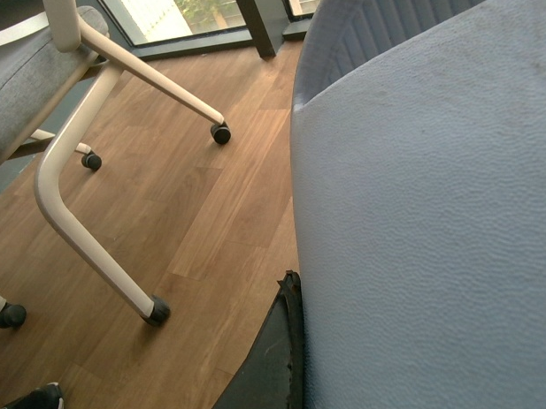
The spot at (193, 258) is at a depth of 82 cm.
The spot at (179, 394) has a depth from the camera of 65 cm.
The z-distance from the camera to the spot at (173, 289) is 79 cm.
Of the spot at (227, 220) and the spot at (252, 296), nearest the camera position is the spot at (252, 296).
